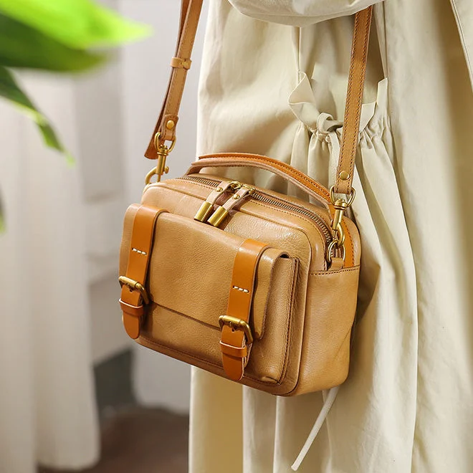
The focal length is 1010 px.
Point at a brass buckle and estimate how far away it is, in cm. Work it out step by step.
Pixel: (236, 325)
Edge pixels: (220, 316), (252, 335)
Size in the image = sqrt((252 - 220)^2 + (335 - 316)^2) = 37 px
True size: about 3.3 cm
Depth = focal length * true size / size in the image = 1010 * 3.3 / 37 = 90.1 cm
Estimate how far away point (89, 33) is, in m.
0.484
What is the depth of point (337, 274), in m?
0.901
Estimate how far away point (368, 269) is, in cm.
95.2
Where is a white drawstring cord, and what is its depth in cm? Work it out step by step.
Pixel: (316, 426)
Edge pixels: (294, 471), (337, 386)
Size in the image = sqrt((337 - 294)^2 + (471 - 386)^2) = 95 px
True size: about 9.2 cm
Depth = focal length * true size / size in the image = 1010 * 9.2 / 95 = 97.8 cm
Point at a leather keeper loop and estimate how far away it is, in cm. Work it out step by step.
Pixel: (233, 350)
Edge pixels: (220, 347), (247, 354)
Size in the image = sqrt((247 - 220)^2 + (354 - 347)^2) = 28 px
True size: about 2.5 cm
Depth = focal length * true size / size in the image = 1010 * 2.5 / 28 = 90.2 cm
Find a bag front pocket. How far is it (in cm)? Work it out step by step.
Pixel: (208, 292)
Edge pixels: (125, 229), (287, 352)
Size in the image = sqrt((287 - 125)^2 + (352 - 229)^2) = 203 px
True size: about 19.0 cm
Depth = focal length * true size / size in the image = 1010 * 19.0 / 203 = 94.5 cm
